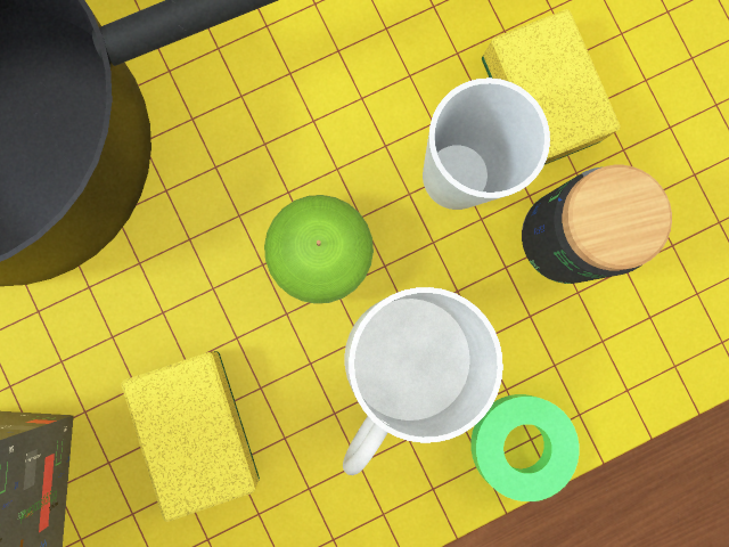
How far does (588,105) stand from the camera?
20.73 inches

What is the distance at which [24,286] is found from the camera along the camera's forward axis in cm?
53.6

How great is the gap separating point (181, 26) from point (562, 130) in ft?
0.816

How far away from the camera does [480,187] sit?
21.77 inches

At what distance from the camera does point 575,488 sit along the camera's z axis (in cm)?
147.6

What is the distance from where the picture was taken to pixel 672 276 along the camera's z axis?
56.0cm

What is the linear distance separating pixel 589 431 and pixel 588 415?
11 millimetres

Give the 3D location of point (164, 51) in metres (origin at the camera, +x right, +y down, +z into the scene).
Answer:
(-0.138, -0.153, 0.552)

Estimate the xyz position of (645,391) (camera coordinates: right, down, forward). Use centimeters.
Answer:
(19.2, 8.1, 55.3)

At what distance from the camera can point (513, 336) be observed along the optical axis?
0.551 meters

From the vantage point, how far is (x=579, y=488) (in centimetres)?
147.7

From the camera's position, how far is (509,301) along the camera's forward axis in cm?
55.3

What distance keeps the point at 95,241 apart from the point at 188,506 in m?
0.178

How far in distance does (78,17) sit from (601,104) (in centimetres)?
34.7

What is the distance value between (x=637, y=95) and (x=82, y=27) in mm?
387

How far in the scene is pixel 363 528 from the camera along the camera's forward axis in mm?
536

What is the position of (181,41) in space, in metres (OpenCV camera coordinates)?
(-0.127, -0.161, 0.554)
